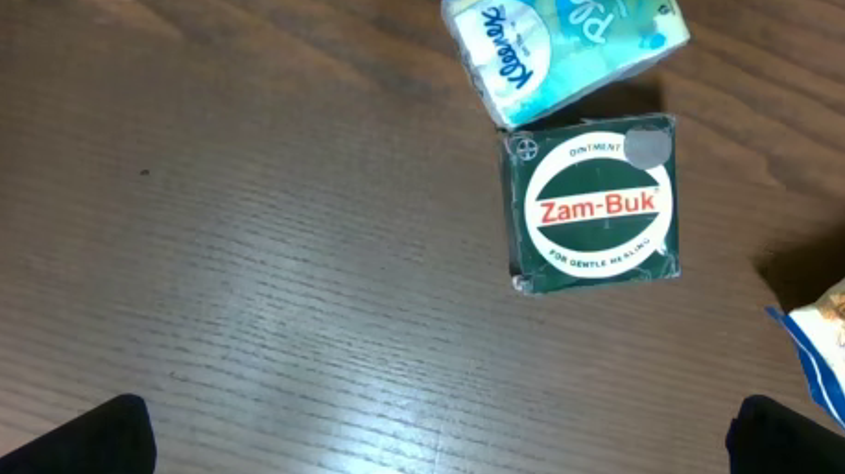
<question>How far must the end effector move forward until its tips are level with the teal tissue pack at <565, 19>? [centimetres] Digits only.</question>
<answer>14.1</answer>
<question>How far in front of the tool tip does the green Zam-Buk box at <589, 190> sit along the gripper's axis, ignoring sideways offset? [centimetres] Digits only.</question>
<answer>13.5</answer>
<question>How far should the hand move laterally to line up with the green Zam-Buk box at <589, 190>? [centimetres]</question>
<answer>right 5.7</answer>
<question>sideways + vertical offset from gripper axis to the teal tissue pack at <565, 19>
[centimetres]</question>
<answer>right 4.4 and up 4.4</answer>
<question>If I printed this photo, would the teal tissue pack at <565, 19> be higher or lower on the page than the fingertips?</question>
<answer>higher</answer>
